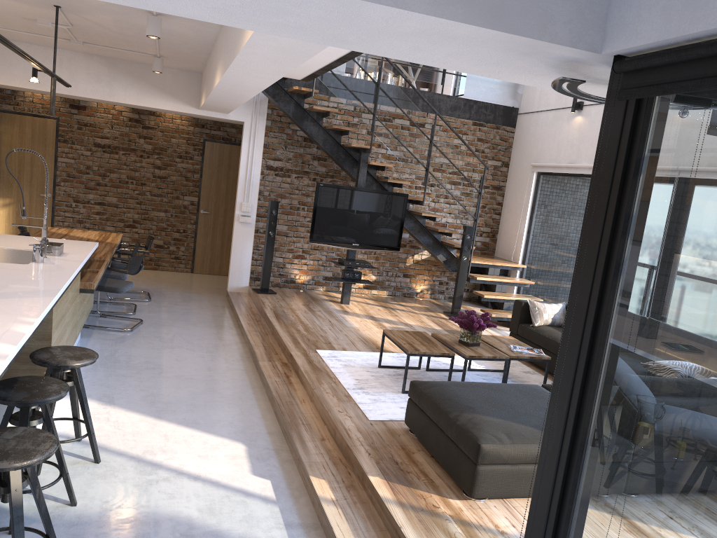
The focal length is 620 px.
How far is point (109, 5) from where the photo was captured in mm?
4748

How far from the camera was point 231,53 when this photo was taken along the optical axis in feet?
13.0

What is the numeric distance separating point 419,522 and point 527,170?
22.0 ft

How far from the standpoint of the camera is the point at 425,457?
3.79m

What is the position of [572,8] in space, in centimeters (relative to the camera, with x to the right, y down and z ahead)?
(60, -75, 173)

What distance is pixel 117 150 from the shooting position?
30.5 ft

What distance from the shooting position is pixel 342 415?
14.1 ft

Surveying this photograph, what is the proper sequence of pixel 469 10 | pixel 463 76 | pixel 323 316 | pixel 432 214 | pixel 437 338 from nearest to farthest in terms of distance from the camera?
1. pixel 469 10
2. pixel 437 338
3. pixel 323 316
4. pixel 432 214
5. pixel 463 76

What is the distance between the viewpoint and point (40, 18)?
5.61m

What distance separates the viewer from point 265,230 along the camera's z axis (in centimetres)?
808

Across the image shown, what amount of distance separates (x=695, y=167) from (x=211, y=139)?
882 centimetres

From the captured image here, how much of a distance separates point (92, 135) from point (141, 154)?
2.34 feet

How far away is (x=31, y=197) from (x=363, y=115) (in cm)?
514

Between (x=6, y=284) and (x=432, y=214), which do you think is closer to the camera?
(x=6, y=284)

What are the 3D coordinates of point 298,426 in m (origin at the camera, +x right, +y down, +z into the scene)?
(-0.41, 1.01, 4.26)

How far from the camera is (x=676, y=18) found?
152 centimetres

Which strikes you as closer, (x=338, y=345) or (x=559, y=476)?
(x=559, y=476)

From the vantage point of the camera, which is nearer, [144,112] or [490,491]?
[490,491]

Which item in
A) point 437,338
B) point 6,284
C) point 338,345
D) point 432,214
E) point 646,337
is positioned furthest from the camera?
point 432,214

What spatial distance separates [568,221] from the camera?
7.93m

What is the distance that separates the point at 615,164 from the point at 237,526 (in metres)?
2.49

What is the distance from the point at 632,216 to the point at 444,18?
80 cm

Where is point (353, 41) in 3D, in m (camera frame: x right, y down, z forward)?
(-0.01, -0.78, 2.04)
